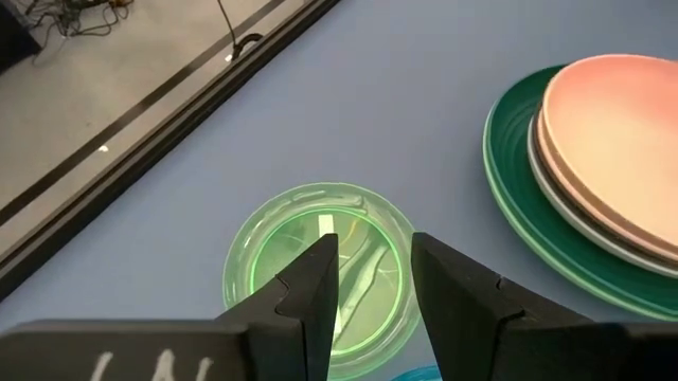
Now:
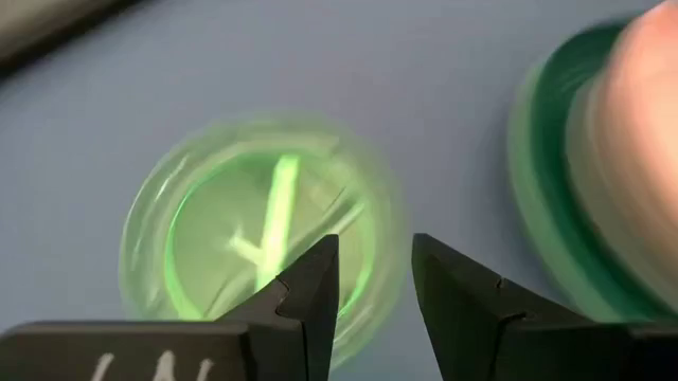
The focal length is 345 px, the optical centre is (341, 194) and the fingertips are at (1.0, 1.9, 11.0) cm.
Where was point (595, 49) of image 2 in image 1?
[532, 91]
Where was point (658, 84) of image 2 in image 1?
[575, 115]
